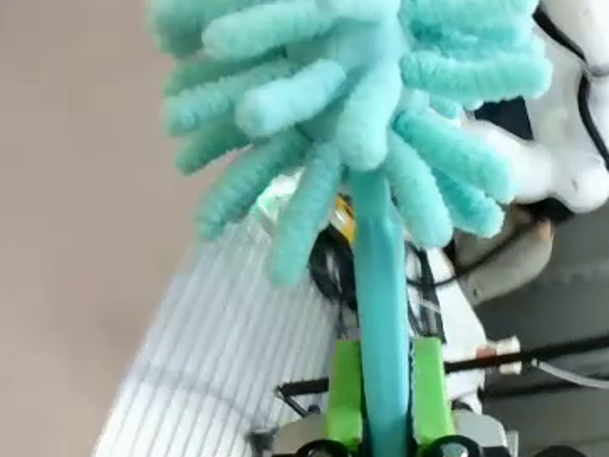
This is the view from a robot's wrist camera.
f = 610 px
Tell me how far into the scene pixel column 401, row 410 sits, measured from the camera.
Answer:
0.4 ft
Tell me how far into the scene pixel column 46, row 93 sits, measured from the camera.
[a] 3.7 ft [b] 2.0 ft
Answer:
[b] 2.0 ft
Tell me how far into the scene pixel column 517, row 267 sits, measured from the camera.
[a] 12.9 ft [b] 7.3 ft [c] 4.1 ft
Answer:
[b] 7.3 ft
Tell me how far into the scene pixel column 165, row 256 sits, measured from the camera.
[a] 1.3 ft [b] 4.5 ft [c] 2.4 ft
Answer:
[c] 2.4 ft
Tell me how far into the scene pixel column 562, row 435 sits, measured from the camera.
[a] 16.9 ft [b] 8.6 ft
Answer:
[b] 8.6 ft
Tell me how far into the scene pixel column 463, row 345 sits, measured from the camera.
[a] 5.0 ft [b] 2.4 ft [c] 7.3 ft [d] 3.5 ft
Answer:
[a] 5.0 ft
